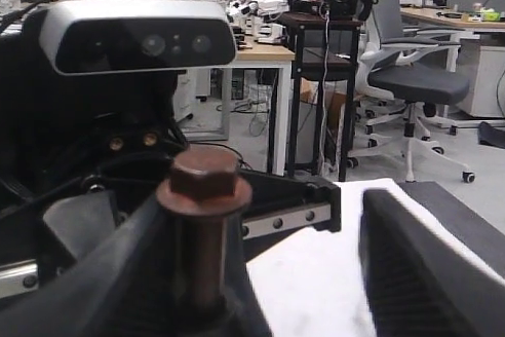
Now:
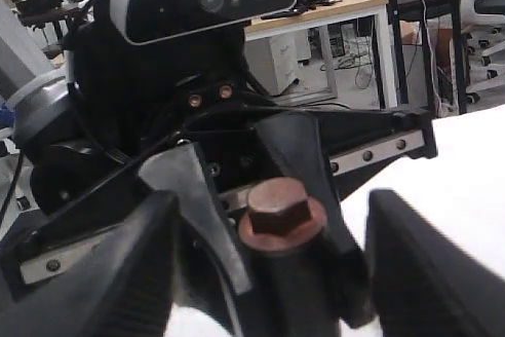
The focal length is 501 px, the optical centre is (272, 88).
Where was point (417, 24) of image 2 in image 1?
[315, 84]
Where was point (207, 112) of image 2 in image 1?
[126, 158]
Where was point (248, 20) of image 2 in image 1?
[185, 69]
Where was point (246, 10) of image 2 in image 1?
[186, 60]
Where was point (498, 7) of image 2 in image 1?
[388, 84]
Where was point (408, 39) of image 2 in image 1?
[304, 96]
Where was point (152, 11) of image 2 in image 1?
[88, 44]
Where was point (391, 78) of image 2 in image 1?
[284, 131]
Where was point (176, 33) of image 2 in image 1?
[109, 73]
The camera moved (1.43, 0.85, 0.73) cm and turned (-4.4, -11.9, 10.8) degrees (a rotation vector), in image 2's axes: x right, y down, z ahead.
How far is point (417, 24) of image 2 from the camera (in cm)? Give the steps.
In image 1: (315, 84)
Lens distortion: small
Without the rotation = (315, 84) rotated by (4.4, 11.9, -10.8) degrees = (418, 26)
Shift in y = 26 - 24 = 2 px, too small to triangulate
Depth by eye ~ 258.6 cm
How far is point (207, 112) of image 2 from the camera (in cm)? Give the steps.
In image 1: (126, 158)
Lens distortion: small
Without the rotation = (126, 158) rotated by (4.4, 11.9, -10.8) degrees = (245, 133)
Shift in x = 245 - 207 = 38 px
Pixels from centre = 245 - 272 = -27 px
Depth = (focal length * move right - pixels from centre * move ahead) / shift = (501 * 1.43 - (-27) * 0.73) / 38 = (716.43 - (-19.71)) / 38 = 736.14 / 38 = 19.4 cm
